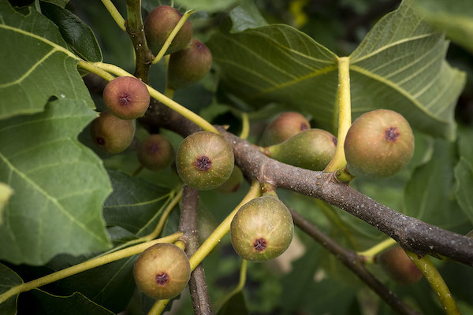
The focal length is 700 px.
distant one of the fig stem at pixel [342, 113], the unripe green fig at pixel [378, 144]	the fig stem
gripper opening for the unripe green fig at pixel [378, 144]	3.6 cm
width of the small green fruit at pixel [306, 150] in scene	2.2 cm
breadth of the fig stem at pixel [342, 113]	0.7 cm
